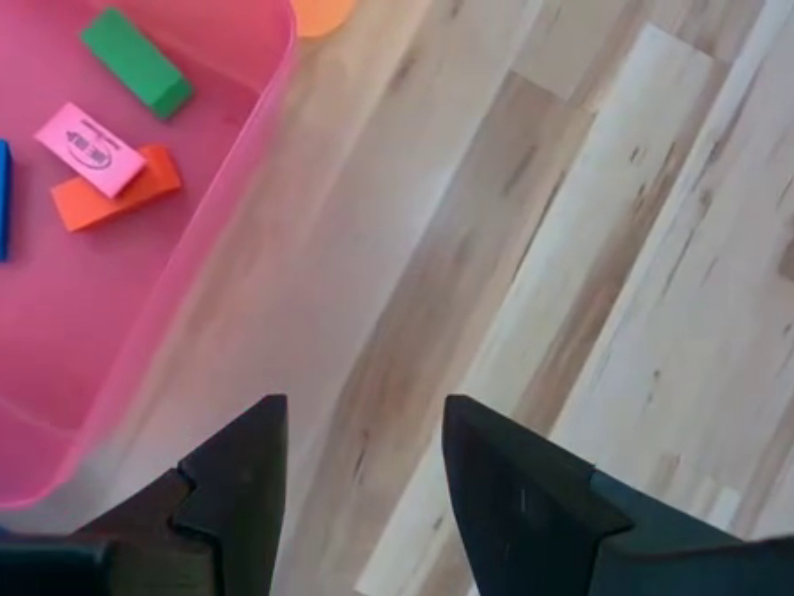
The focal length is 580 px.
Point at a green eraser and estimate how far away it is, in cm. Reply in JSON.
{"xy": [116, 41], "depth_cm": 23.6}
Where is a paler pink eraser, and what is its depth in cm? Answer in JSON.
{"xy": [96, 153], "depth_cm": 22.7}
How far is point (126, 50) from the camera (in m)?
0.24
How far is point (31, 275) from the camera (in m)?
0.24
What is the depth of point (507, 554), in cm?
7.9
